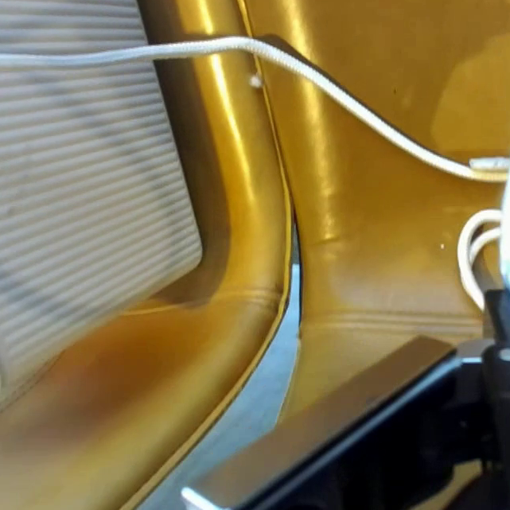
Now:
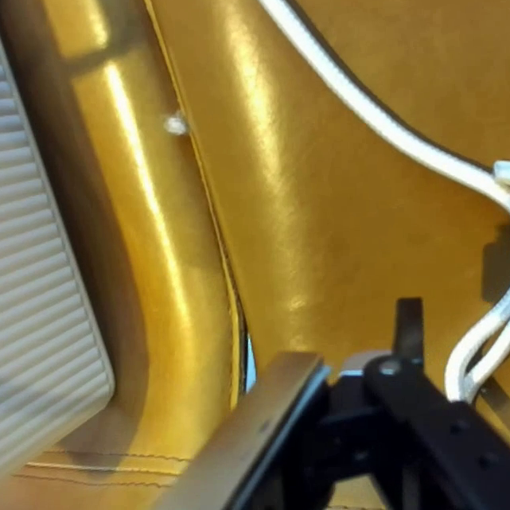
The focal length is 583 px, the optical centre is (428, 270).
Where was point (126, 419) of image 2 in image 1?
[214, 271]
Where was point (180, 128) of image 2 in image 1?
[257, 83]
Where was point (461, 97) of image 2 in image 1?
[430, 68]
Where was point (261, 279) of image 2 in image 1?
[305, 179]
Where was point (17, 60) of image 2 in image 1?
[153, 36]
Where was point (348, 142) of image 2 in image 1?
[363, 93]
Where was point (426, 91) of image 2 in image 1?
[410, 64]
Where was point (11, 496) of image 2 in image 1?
[130, 328]
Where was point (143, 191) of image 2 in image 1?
[231, 122]
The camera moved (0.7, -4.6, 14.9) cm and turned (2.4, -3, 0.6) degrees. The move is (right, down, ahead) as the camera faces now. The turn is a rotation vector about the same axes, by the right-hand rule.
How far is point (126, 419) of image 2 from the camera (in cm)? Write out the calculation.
Same point in image 1: (214, 271)
Lens distortion: small
Corrected for the turn = (214, 271) rotated by (-2.4, 3, -0.6) degrees = (248, 297)
Disparity in x = 248 - 126 = 122 px
Pixels from centre = 248 - 428 = -180 px
Depth = (focal length · move right - pixels from centre · move ahead) / disparity = (583 · 0.7 - (-180) · 14.9) / 122 = (408.1 - (-2682)) / 122 = 3090.1 / 122 = 25.3 cm
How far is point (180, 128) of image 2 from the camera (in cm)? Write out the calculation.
Same point in image 1: (257, 83)
Lens distortion: small
Corrected for the turn = (257, 83) rotated by (-2.4, 3, -0.6) degrees = (290, 114)
Disparity in x = 290 - 180 = 110 px
Pixels from centre = 290 - 428 = -138 px
Depth = (focal length · move right - pixels from centre · move ahead) / disparity = (583 · 0.7 - (-138) · 14.9) / 110 = (408.1 - (-2056.2)) / 110 = 2464.3 / 110 = 22.4 cm
